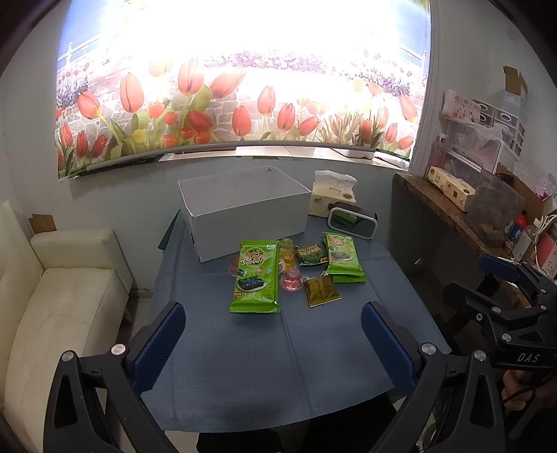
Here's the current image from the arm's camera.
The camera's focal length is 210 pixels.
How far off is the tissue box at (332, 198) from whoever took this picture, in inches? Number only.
23.6
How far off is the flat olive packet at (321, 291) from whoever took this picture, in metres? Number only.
0.401
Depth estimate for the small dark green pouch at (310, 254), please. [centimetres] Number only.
48.2
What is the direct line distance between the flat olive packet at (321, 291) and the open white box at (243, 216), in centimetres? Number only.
22.0
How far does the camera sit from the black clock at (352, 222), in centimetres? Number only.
56.4
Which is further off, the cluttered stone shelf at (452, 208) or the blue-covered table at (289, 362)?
cluttered stone shelf
